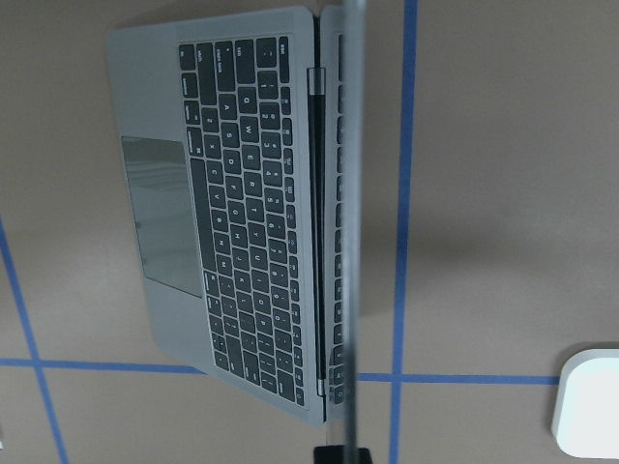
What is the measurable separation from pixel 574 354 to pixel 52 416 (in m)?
0.56

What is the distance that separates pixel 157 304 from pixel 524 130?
1.181ft

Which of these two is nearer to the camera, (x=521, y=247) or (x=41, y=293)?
(x=521, y=247)

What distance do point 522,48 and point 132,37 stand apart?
0.30 meters

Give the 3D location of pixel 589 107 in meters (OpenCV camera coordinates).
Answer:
(0.215, -0.097, 0.344)

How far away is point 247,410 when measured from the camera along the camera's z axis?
1.594 feet

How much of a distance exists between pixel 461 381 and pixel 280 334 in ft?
0.69

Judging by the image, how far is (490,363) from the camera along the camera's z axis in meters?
0.43

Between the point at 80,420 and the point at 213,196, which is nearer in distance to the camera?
the point at 213,196

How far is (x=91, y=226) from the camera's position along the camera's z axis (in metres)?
0.43

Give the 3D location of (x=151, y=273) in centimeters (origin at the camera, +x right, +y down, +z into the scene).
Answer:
(-14.9, 3.7, 42.3)

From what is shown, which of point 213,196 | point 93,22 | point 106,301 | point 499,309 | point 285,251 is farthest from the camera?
point 106,301

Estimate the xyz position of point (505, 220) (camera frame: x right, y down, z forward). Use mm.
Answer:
(165, -11, 379)

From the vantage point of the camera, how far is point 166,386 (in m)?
0.48

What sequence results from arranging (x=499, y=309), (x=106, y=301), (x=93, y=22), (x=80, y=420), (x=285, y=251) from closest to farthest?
(x=285, y=251) < (x=93, y=22) < (x=499, y=309) < (x=106, y=301) < (x=80, y=420)

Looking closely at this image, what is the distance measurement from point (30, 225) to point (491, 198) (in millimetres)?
429

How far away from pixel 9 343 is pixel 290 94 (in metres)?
0.43

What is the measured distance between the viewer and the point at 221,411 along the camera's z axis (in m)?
0.49

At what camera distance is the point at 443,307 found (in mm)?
414

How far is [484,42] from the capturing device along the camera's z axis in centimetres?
33.8

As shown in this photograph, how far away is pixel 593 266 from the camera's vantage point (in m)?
0.38

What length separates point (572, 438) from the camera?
1.415ft

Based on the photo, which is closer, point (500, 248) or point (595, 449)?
point (500, 248)
